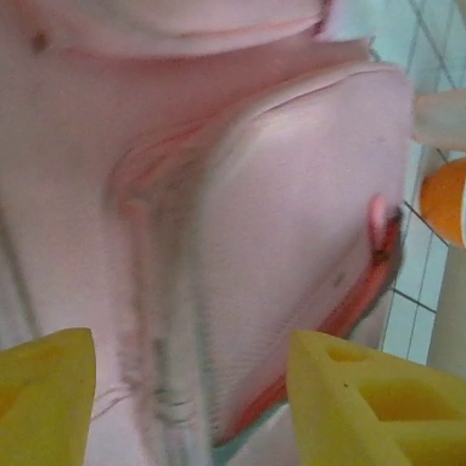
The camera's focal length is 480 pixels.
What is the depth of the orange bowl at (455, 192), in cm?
56.8
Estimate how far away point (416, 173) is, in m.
0.582
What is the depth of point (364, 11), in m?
0.223
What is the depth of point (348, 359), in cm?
7.8
